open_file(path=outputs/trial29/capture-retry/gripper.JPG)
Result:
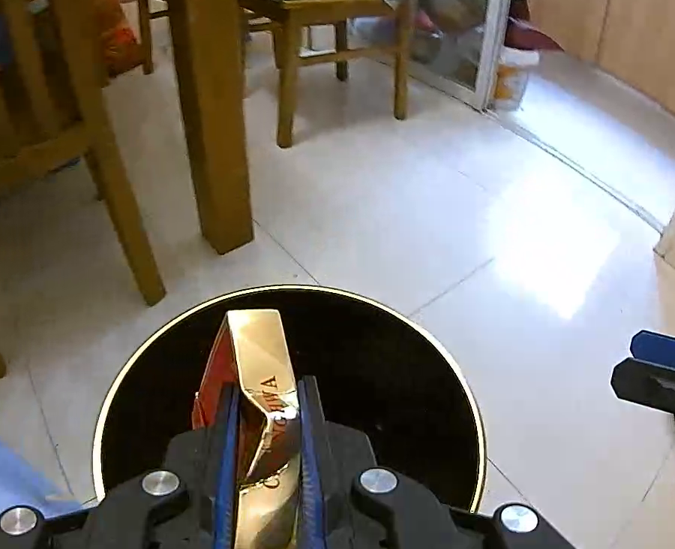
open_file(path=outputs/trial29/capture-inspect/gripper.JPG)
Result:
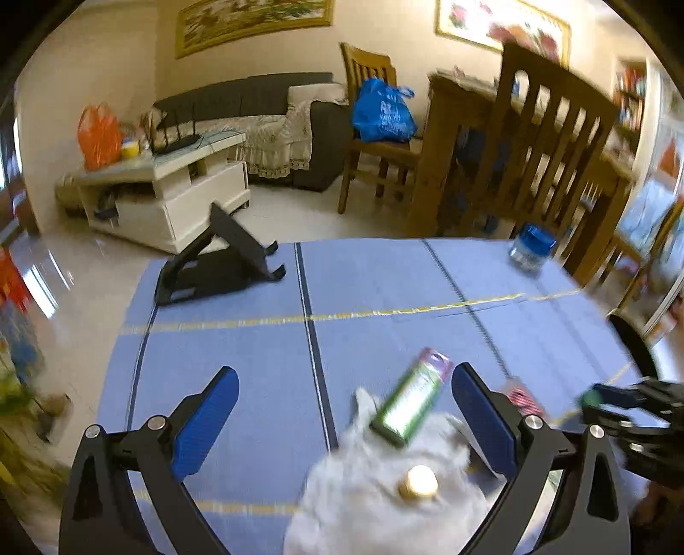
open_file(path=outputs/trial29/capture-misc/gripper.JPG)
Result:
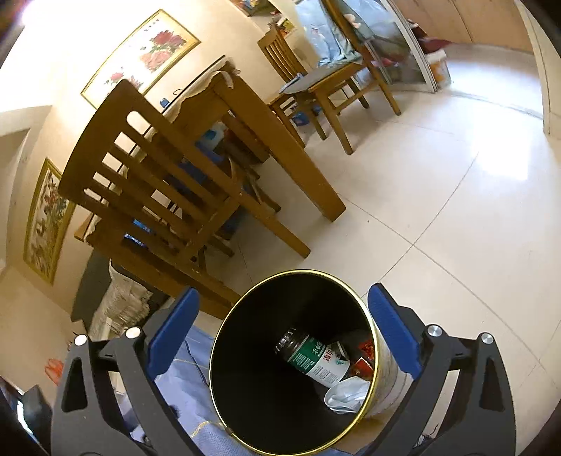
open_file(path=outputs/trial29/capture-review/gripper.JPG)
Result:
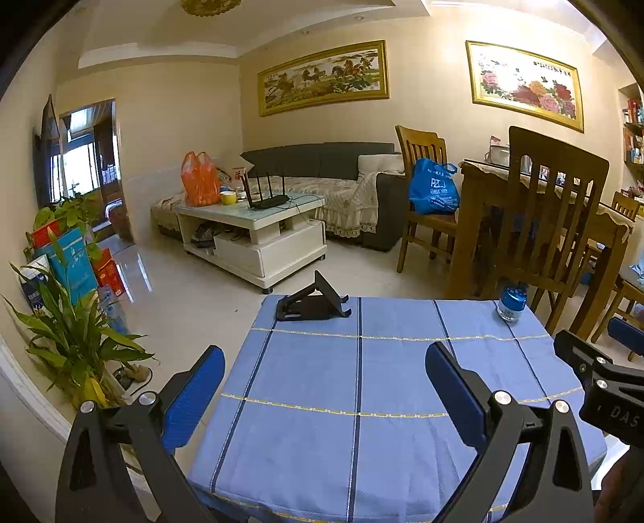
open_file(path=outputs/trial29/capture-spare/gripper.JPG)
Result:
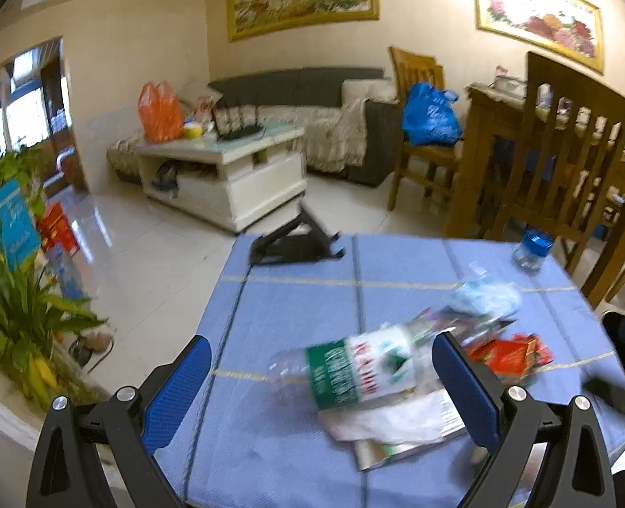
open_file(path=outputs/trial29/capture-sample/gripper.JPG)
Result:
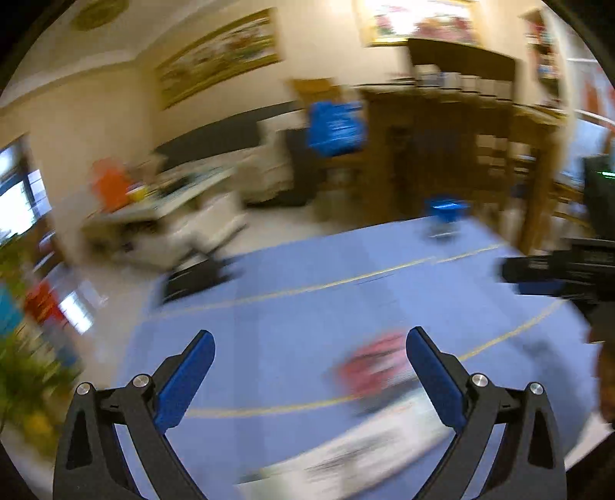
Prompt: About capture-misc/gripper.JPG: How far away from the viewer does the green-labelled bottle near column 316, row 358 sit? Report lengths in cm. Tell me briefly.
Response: About 29.4 centimetres from the camera.

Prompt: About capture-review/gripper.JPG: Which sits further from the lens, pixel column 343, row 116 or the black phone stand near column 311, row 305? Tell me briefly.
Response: Pixel column 343, row 116 is more distant.

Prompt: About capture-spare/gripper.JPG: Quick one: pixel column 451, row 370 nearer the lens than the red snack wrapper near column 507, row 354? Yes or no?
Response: Yes

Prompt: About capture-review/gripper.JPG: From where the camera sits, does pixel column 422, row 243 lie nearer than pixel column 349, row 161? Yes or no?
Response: Yes

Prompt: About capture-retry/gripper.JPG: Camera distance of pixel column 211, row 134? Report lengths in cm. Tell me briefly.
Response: 77.3 centimetres, roughly.

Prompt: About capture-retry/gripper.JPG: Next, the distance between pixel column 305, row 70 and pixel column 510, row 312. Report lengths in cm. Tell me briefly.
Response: It's about 128.1 centimetres.

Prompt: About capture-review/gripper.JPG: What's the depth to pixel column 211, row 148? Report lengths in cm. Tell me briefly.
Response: It's about 291.7 centimetres away.

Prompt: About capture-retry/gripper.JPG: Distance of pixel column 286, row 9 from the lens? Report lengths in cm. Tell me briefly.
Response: Depth: 100.5 centimetres.

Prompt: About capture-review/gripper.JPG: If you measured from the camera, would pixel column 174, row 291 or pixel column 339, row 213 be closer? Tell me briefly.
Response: Pixel column 174, row 291, by the look of it.

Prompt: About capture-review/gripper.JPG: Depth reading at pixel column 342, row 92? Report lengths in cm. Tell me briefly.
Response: I'd say 219.0 centimetres.

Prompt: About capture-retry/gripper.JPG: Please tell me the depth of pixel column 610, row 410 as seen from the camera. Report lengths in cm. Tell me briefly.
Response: 78.4 centimetres from the camera.

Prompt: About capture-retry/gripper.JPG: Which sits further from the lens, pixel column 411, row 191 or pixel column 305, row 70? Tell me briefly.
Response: I'd go with pixel column 305, row 70.

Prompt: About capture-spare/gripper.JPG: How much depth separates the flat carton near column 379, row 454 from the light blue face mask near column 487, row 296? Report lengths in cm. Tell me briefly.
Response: Roughly 10.3 centimetres.

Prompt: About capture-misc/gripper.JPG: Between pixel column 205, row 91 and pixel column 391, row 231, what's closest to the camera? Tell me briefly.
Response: Looks like pixel column 205, row 91.

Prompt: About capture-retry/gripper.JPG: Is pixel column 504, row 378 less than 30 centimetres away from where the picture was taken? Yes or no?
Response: No

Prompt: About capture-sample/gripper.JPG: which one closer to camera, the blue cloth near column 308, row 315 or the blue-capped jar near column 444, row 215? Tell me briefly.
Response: The blue cloth.

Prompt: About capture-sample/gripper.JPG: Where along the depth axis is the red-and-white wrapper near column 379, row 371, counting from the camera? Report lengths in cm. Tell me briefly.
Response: Looks like 18.5 centimetres.

